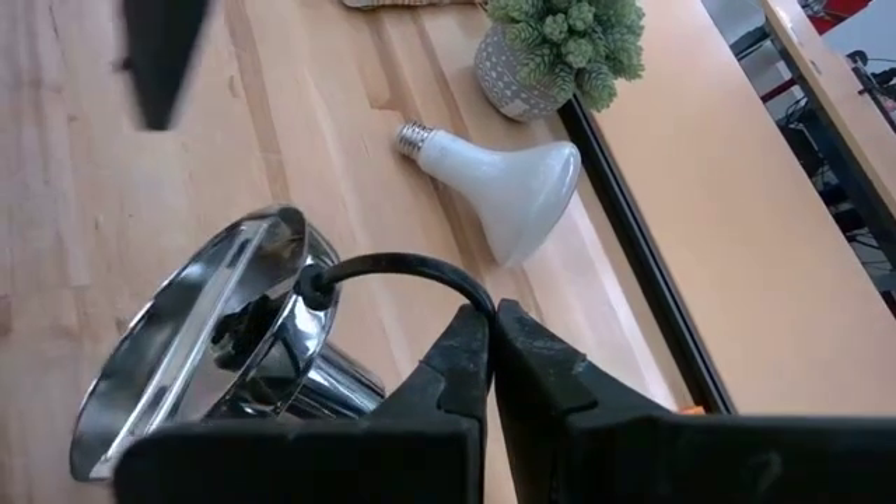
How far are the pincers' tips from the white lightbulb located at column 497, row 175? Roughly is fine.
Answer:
199 millimeters
